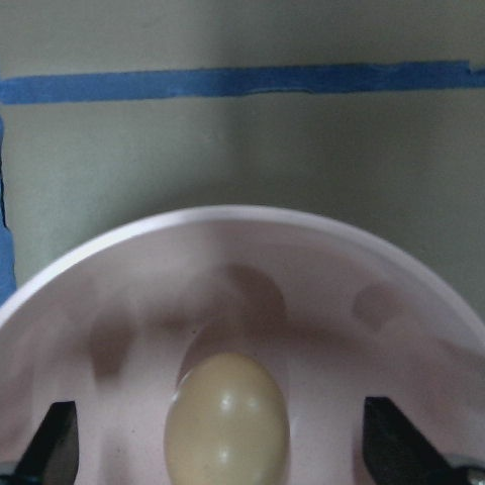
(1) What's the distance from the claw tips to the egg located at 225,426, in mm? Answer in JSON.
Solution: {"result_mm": 11}
